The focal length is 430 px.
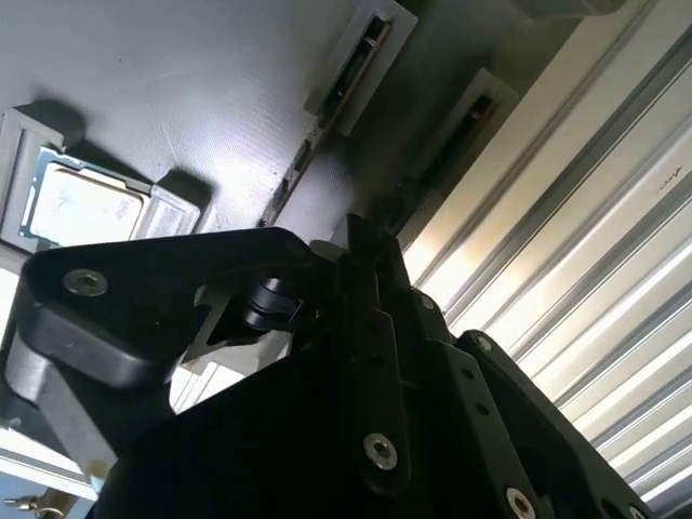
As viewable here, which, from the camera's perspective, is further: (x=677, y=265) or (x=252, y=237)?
(x=677, y=265)

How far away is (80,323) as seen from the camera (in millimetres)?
65

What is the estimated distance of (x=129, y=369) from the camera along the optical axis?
0.066m

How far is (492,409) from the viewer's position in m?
0.080

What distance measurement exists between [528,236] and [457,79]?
0.069 m

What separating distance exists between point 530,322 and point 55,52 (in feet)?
0.674

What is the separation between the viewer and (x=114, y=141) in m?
0.146

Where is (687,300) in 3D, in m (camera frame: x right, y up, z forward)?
(0.149, -0.018, 0.184)

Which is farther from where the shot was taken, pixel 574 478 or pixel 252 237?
pixel 252 237

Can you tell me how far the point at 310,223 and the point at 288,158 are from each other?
2.6 centimetres

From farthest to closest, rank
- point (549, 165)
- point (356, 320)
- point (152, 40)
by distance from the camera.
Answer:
1. point (549, 165)
2. point (152, 40)
3. point (356, 320)

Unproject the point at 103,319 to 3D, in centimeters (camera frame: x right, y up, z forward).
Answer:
(-3.9, -1.0, 6.8)

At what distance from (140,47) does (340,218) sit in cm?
8.5

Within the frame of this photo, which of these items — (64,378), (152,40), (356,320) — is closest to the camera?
(64,378)

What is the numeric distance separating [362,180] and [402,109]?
0.091 ft

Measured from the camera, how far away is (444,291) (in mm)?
183

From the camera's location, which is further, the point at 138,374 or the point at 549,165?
the point at 549,165

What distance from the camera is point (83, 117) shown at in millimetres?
142

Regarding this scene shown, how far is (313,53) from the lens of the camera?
132 mm

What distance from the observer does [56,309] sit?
0.214ft

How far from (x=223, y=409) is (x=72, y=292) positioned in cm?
3.1

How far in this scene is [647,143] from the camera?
5.98 inches

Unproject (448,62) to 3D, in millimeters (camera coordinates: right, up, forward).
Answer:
(33, 63, 136)
